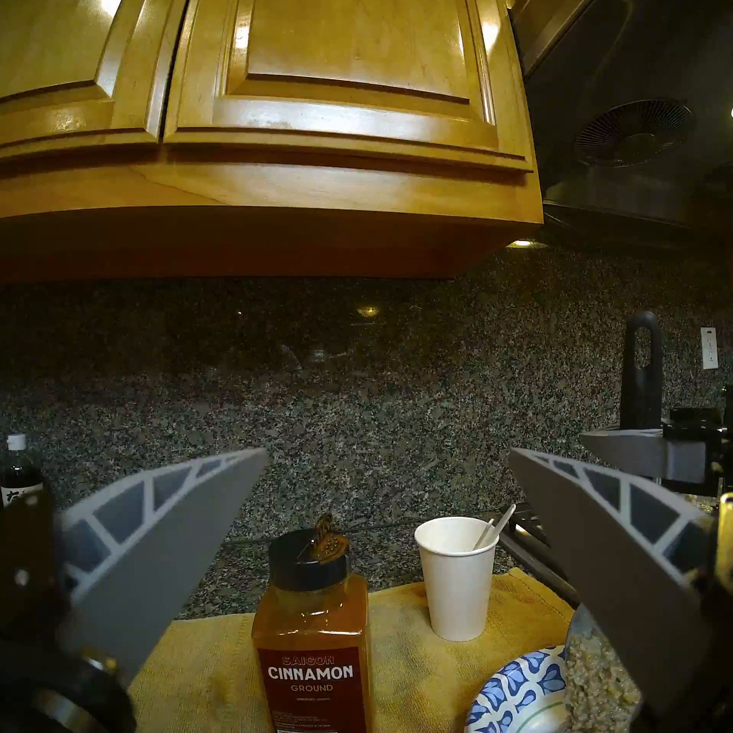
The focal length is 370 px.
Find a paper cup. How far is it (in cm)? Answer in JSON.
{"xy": [456, 572], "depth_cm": 34.2}
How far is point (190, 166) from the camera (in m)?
0.353
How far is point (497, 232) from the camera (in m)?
0.474
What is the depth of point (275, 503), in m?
0.620
